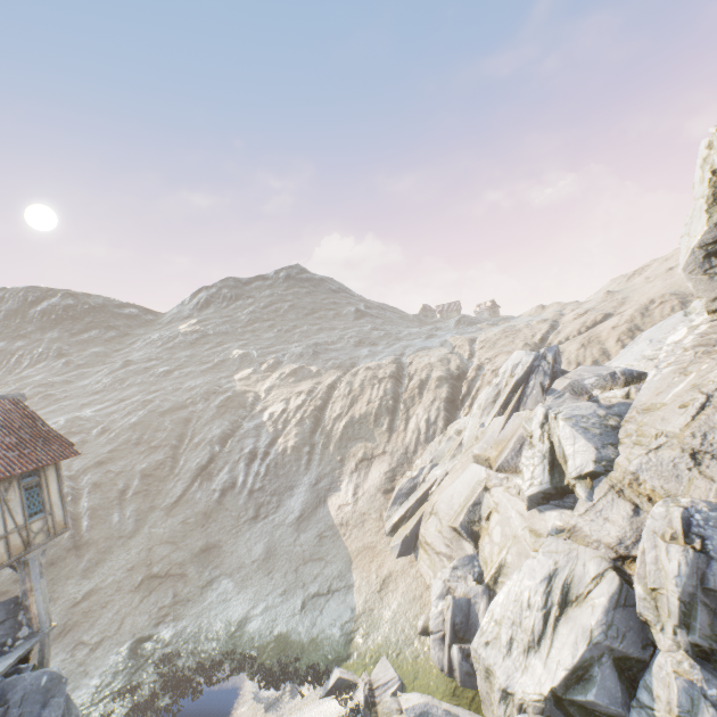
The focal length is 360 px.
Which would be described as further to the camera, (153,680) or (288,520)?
(288,520)

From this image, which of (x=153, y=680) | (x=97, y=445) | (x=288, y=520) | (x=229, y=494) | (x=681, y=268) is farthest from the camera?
(x=97, y=445)

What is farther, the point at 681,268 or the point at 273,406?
the point at 273,406

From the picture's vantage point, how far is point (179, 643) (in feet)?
69.2

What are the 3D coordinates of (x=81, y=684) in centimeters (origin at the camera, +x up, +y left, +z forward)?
(-1757, 1491, 1967)

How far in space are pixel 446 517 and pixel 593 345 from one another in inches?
879

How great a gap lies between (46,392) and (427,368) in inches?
2622

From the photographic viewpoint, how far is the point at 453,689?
1478 centimetres

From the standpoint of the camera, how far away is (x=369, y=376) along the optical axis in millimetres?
48625

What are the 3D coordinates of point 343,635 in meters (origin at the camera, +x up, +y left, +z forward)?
(-14.53, 0.80, 19.09)

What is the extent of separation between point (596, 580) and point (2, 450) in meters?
22.1

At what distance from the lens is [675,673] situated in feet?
31.6

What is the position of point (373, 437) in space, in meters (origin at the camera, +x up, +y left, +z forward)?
(-8.13, -1.58, 37.23)

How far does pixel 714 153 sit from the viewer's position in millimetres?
16944

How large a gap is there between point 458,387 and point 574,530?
26385 millimetres

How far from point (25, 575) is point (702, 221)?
30.6 meters

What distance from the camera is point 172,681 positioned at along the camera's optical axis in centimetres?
1875

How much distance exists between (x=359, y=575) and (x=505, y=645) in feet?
38.6

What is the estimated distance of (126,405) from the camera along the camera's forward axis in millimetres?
53813

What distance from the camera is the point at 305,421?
1675 inches

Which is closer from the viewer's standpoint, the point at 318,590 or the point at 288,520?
the point at 318,590

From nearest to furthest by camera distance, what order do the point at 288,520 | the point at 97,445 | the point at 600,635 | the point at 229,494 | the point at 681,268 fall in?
the point at 600,635 < the point at 681,268 < the point at 288,520 < the point at 229,494 < the point at 97,445

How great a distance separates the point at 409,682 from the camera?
1560 centimetres
